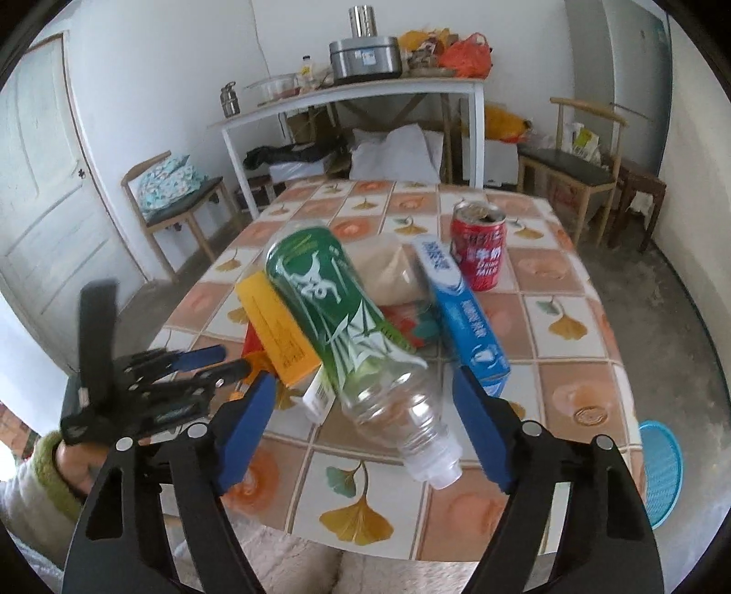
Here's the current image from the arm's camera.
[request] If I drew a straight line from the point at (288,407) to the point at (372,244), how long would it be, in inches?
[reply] 7
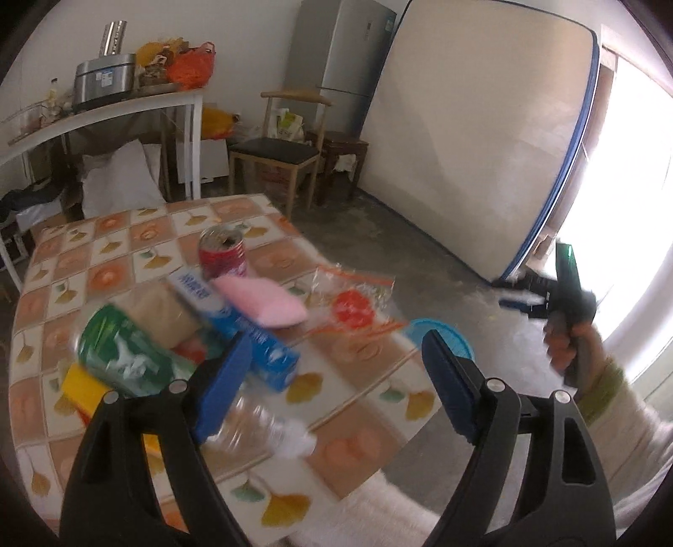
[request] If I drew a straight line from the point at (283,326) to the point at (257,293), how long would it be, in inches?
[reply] 2
